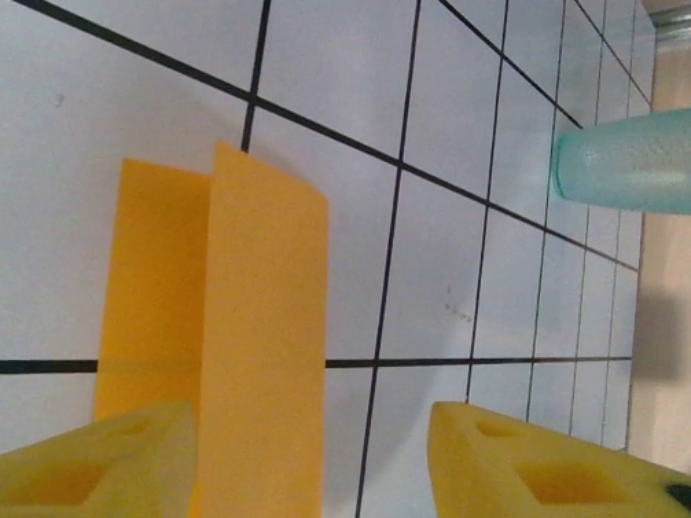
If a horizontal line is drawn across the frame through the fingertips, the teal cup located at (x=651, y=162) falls above it.
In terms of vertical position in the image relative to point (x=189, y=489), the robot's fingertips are further up.
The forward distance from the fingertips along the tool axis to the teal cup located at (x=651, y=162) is 28.1 centimetres.
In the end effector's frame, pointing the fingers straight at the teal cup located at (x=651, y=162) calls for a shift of 23.5 centimetres to the right and 5.1 centimetres down.
